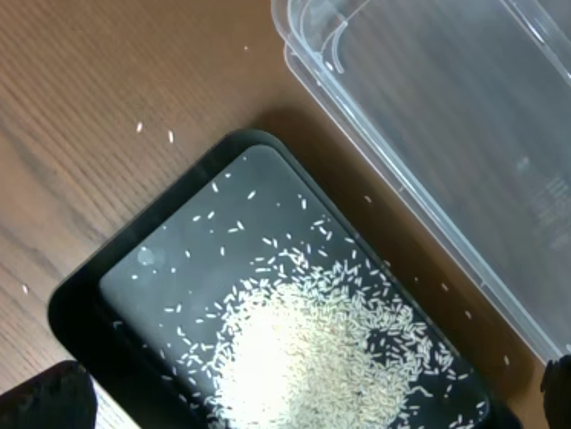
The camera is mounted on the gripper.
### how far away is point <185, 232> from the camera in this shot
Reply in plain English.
From the lens, point <185, 232> is about 34.0 cm away.

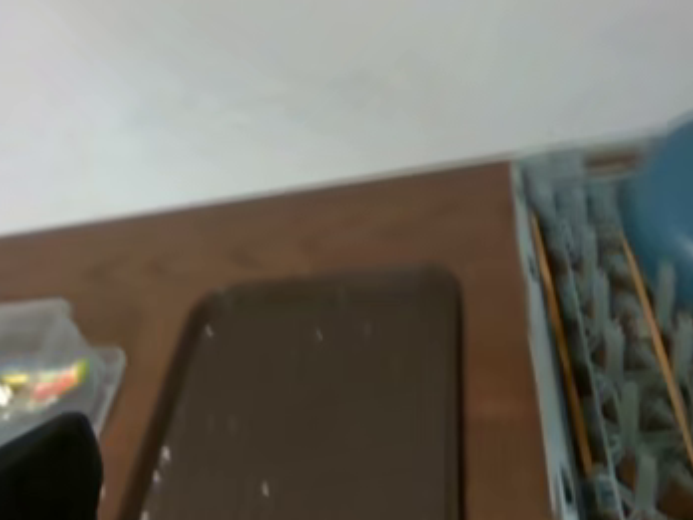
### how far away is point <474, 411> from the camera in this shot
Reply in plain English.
From the lens, point <474, 411> is about 56.7 cm away.

